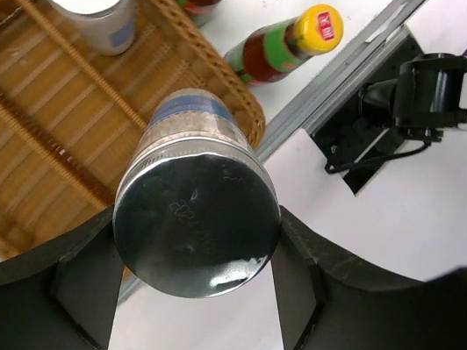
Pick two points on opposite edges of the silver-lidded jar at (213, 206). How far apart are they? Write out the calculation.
True size ≈ 5.7 cm
Opposite edges: (131, 165), (277, 238)
Size in pixels = √((277 − 131)² + (238 − 165)²) = 163 px
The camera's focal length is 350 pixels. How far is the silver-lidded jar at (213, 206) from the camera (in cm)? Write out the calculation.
Distance = focal length × true size / size in pixels = 350 × 5.7 / 163 = 12.2 cm
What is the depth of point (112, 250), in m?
0.123
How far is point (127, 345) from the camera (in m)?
0.429
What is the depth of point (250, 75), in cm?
33.7
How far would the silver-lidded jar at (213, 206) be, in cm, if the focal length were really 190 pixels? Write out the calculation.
Distance = focal length × true size / size in pixels = 190 × 5.7 / 163 = 6.6 cm
